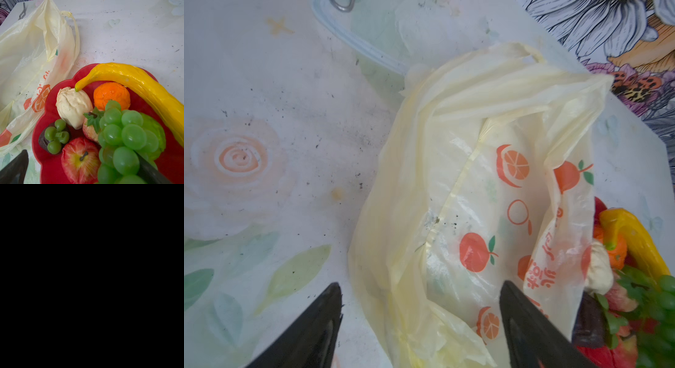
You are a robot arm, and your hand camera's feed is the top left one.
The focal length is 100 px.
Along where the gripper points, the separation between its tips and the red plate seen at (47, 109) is 12.1 cm.
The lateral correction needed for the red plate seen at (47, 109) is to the left.
